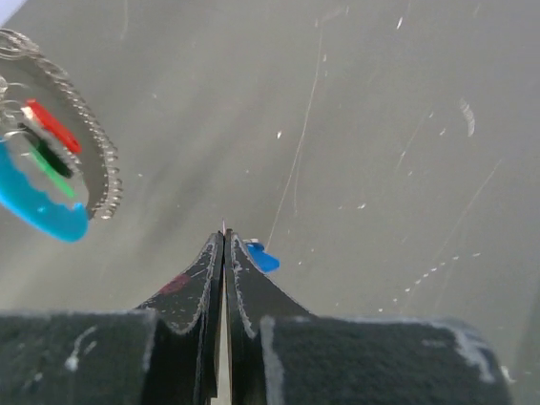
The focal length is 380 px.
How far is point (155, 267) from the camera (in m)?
0.371
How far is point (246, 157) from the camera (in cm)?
39.5
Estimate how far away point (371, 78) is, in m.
0.394
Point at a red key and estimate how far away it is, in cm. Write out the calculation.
Pixel: (42, 115)
Opposite edges: (27, 101), (80, 151)
Size in the image = √((80 - 27)² + (151 - 101)²) = 73 px
True size ≈ 4.9 cm
Depth = focal length · true size / size in the image = 380 · 4.9 / 73 = 25.5 cm
